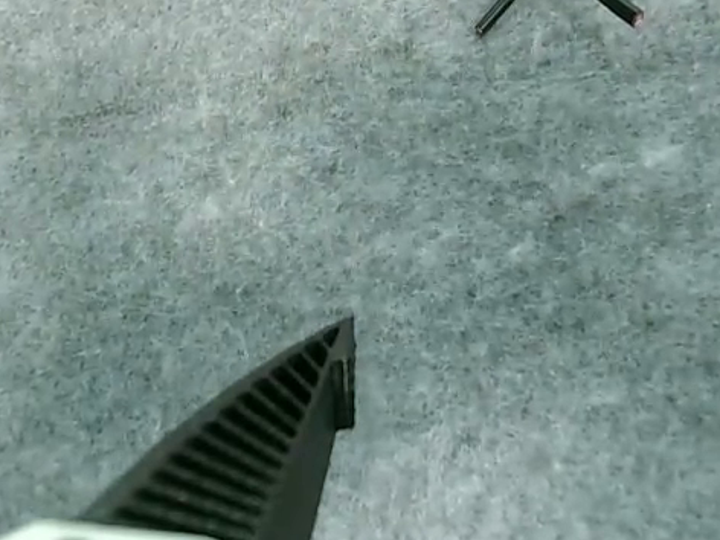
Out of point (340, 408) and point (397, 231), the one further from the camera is point (397, 231).
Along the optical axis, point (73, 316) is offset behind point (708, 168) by 3.4 centimetres.
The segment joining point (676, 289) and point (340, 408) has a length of 8.9 centimetres.
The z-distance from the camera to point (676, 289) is 16.2 centimetres.
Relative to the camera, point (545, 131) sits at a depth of 17.6 centimetres.
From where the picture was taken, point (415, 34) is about 19.1 centimetres away.
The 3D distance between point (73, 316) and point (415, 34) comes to 12.5 centimetres.
